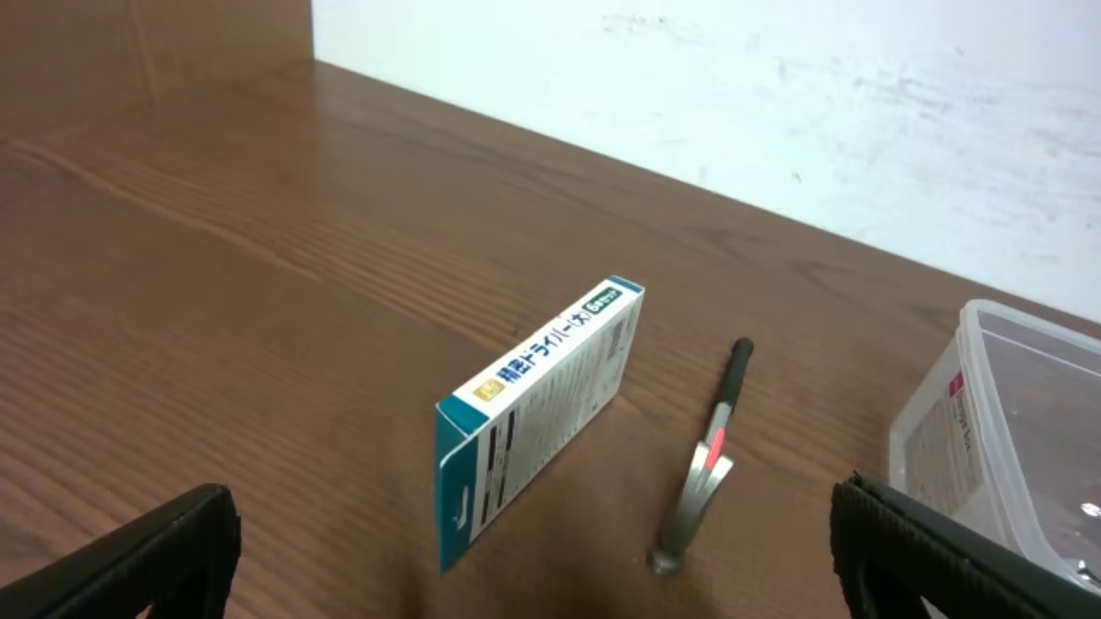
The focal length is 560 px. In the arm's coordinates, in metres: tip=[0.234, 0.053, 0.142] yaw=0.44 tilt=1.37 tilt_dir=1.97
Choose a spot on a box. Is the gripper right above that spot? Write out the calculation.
Box: pixel (525, 404)
Spot straight below the gripper: below the picture
Offset right in the picture: about 0.006 m
Offset up in the picture: about 0.101 m
Picture right, in the arm's axes = (cos(yaw), sin(yaw)) = (cos(0.44), sin(0.44)) = (0.905, 0.426)
Picture up, in the arm's axes = (-sin(yaw), cos(yaw)) = (-0.426, 0.905)
Move = offset right * picture right + offset up * picture up = 0.006 * (0.905, 0.426) + 0.101 * (-0.426, 0.905) = (-0.038, 0.094) m
Goal = tip + move = (0.234, 0.053) + (-0.038, 0.094) = (0.196, 0.147) m
Distance to move = sqrt((-0.038)^2 + 0.094^2) = 0.101 m
Lined up (within 0.02 m)? 0.101 >= 0.02, so no
